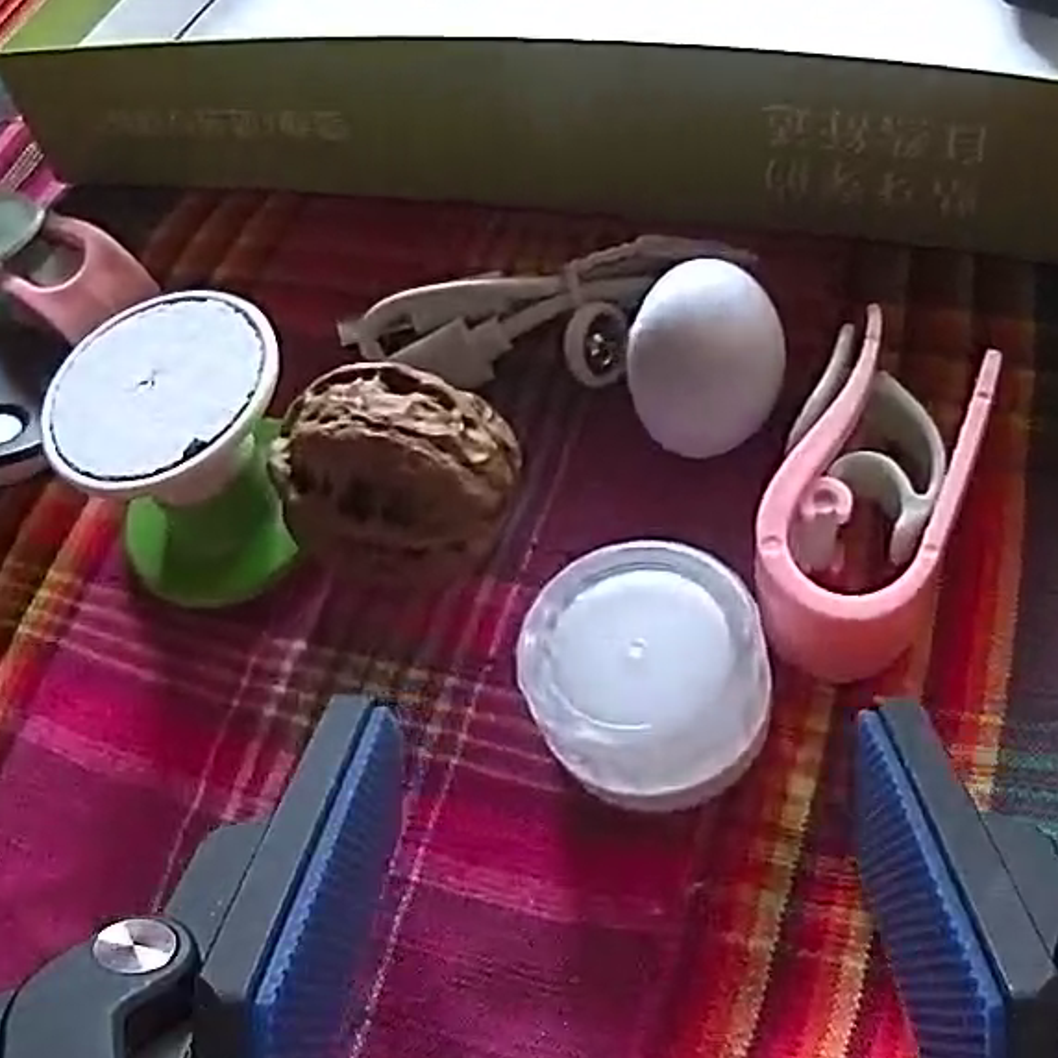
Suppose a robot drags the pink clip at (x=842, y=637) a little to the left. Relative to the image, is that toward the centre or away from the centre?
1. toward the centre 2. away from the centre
1
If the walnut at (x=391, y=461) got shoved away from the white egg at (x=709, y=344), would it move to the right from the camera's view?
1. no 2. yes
1
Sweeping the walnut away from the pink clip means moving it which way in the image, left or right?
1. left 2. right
1
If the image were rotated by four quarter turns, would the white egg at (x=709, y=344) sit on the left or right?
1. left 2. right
2
